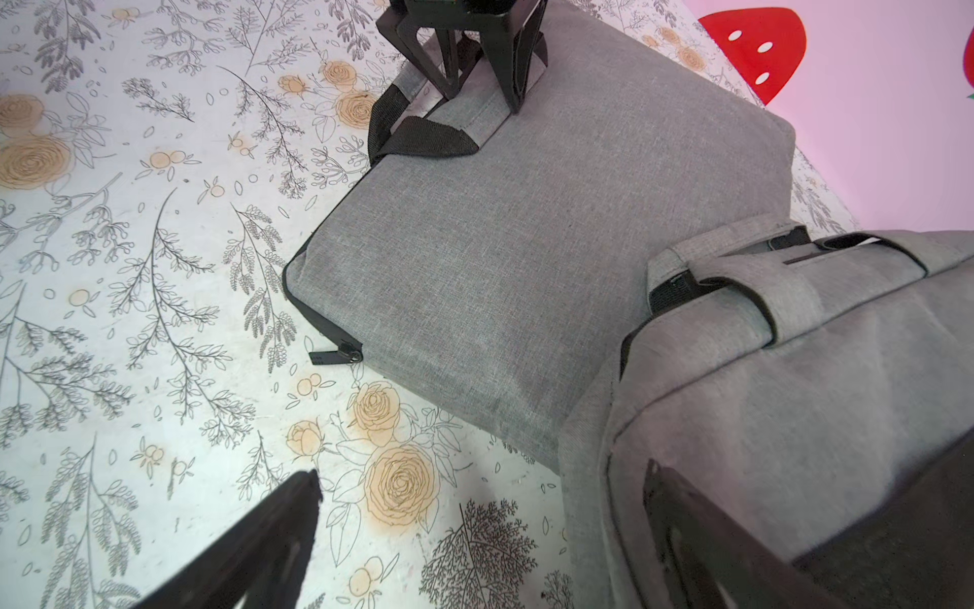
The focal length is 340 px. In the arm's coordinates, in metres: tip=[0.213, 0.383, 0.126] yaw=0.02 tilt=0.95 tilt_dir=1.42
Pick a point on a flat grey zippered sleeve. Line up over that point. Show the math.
Flat grey zippered sleeve: at (553, 237)
Going straight down, the gripper lands at: (435, 487)
Gap right in the image ≈ 0.062 m
Gap up in the image ≈ 0.137 m
Image right, in the arm's axes = (cos(yaw), sin(yaw)) = (cos(0.02), sin(0.02)) = (1.000, 0.020)
Image up, in the arm's axes = (-sin(yaw), cos(yaw)) = (-0.020, 1.000)
Move = gap right × image right + gap up × image up = 0.062 × (1.000, 0.020) + 0.137 × (-0.020, 1.000) = (0.059, 0.138) m
Target = tip + move = (0.213, 0.383) + (0.059, 0.138) = (0.272, 0.521) m
Length of the move = √(0.059² + 0.138²) = 0.150 m
Lined up already (within 0.02 m)? 0.150 ≥ 0.02, so no
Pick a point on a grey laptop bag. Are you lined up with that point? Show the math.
Grey laptop bag: at (817, 421)
Going straight down, the gripper lands at: (435, 487)
Gap right in the image ≈ 0.134 m
Gap up in the image ≈ 0.023 m
Image right, in the arm's axes = (cos(yaw), sin(yaw)) = (cos(0.02), sin(0.02)) = (1.000, 0.020)
Image up, in the arm's axes = (-sin(yaw), cos(yaw)) = (-0.020, 1.000)
Move = gap right × image right + gap up × image up = 0.134 × (1.000, 0.020) + 0.023 × (-0.020, 1.000) = (0.134, 0.026) m
Target = tip + move = (0.213, 0.383) + (0.134, 0.026) = (0.347, 0.409) m
Length of the move = √(0.134² + 0.026²) = 0.136 m
Lined up (within 0.02 m)? 0.136 ≥ 0.02, so no
